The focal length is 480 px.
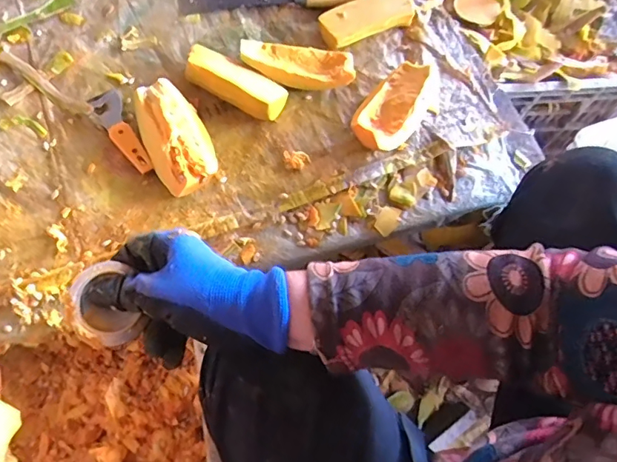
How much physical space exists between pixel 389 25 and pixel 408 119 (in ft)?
0.609

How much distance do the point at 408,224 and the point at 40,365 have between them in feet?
1.635

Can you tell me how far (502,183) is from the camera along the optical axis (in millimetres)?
642

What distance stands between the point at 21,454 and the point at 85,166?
0.354 metres

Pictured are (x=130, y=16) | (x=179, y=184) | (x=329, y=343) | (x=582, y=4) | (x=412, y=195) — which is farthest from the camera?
(x=582, y=4)

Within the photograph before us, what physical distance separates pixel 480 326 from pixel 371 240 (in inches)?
10.98

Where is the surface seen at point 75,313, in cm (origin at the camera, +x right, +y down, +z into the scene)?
(-17.4, 6.1, 34.4)

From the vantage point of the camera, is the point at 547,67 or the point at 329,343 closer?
the point at 329,343

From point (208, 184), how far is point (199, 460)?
31.4 centimetres

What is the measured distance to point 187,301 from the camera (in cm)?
32.9

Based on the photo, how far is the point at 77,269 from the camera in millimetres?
520

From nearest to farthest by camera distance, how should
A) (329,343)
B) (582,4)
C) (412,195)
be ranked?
(329,343) → (412,195) → (582,4)

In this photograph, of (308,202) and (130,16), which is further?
(130,16)

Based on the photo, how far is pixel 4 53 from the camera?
2.057 feet

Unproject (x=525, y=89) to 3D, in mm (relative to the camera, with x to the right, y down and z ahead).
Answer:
(315, -209, 744)

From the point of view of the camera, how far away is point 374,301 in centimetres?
32.5

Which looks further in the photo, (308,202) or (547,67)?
(547,67)

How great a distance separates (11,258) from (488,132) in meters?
0.611

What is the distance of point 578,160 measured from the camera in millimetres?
479

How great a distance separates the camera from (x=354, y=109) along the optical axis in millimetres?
659

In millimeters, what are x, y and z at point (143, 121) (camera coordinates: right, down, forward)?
(-206, -137, 582)

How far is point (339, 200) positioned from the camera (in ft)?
1.966

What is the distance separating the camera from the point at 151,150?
570mm
